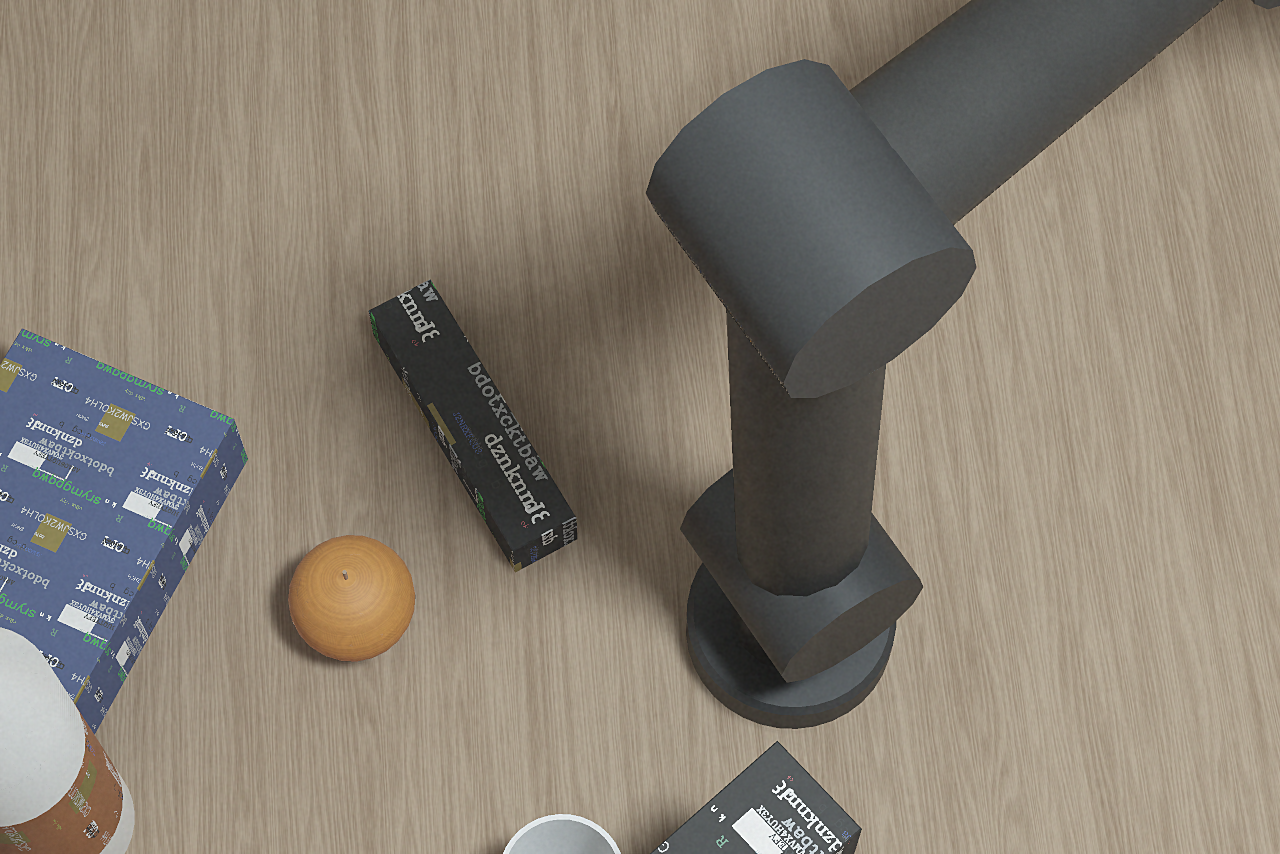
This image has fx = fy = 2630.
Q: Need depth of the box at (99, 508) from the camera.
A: roughly 1.59 m
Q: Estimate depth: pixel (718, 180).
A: roughly 1.08 m
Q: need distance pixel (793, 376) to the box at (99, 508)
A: roughly 0.64 m
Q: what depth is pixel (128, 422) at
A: roughly 1.61 m
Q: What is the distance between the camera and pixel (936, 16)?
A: roughly 1.80 m
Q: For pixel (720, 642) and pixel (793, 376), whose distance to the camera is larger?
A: pixel (720, 642)
